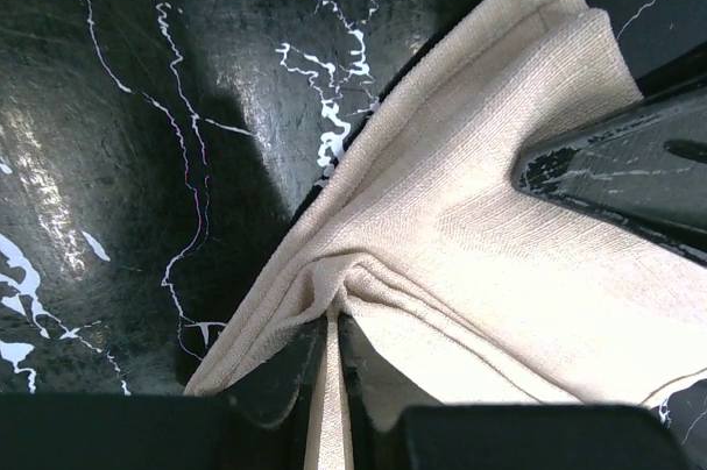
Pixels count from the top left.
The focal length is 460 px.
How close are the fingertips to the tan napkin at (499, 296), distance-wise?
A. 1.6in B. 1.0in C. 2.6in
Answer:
C.
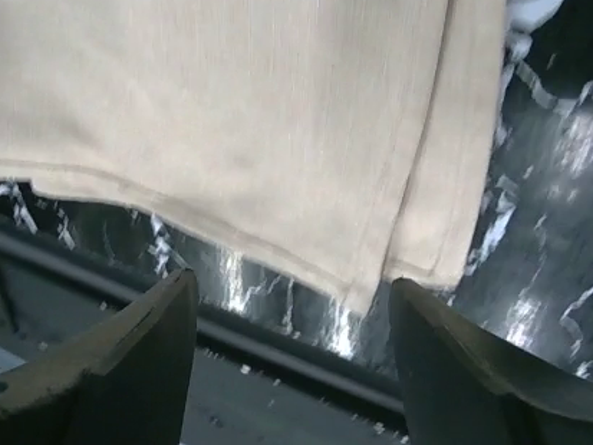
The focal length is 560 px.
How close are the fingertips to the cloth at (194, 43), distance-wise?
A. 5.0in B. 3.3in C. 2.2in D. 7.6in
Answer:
A.
